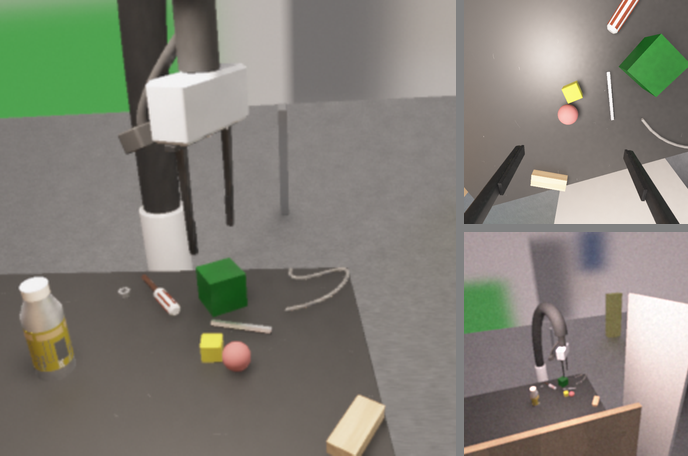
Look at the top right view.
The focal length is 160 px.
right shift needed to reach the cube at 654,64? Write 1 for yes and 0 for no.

1

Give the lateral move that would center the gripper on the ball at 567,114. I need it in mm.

left by 13 millimeters

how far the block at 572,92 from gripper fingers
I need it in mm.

135 millimeters

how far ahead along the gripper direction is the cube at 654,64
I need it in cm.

10.2 centimeters

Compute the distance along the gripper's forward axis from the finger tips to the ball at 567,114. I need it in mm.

127 millimeters

